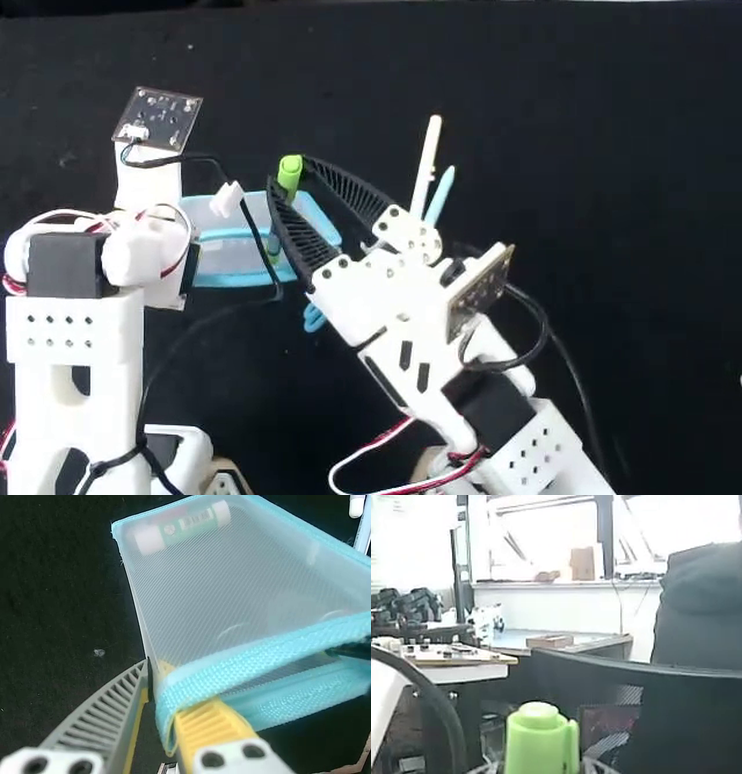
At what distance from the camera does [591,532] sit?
2.979 meters

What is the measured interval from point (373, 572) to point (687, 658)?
111.27 inches

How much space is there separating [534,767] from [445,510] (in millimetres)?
3624

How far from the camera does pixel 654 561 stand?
2761 mm

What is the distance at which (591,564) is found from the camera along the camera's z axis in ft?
9.758

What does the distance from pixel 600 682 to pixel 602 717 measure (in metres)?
0.053

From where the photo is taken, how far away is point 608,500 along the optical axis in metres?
2.903

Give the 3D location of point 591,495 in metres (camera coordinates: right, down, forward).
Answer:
(0.185, -0.718, 2.962)

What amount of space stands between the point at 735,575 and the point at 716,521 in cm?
184.5

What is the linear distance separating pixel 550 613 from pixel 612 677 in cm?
235.9

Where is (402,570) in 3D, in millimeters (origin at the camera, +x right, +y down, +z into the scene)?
(-918, -376, 3440)

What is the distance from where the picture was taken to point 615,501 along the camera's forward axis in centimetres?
288.4

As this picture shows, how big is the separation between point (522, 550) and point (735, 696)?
2716 mm

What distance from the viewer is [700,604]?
84.6cm

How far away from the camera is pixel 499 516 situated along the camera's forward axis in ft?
11.240

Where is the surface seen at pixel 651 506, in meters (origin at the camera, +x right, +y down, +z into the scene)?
(0.466, -0.620, 2.752)

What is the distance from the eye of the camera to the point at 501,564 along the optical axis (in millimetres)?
3429

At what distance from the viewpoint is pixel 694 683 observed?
714 millimetres
